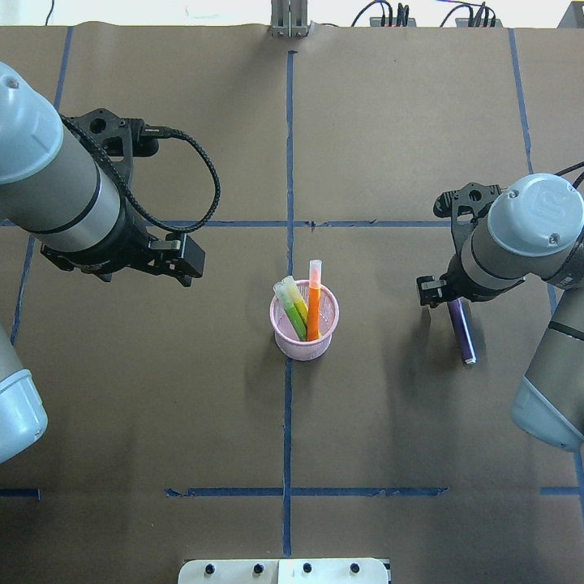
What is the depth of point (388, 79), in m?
1.00
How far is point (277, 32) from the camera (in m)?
1.02
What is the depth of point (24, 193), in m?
0.36
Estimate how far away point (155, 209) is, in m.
0.90
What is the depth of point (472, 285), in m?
0.67
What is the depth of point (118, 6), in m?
1.19
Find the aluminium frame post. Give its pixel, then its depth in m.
(289, 18), 0.992 m
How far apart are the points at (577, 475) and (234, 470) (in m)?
0.46
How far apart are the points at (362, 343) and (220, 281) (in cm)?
23.2
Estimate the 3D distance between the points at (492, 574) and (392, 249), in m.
0.47
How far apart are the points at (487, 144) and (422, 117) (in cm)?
11.9
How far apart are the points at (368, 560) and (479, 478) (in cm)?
18.5
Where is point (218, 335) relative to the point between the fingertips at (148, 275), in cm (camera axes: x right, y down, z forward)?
4.9, 8.2, 19.8
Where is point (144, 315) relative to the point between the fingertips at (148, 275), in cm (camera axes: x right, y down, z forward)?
-6.2, 5.4, 20.9
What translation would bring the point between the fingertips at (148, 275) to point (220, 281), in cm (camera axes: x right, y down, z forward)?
4.8, 0.3, 22.5
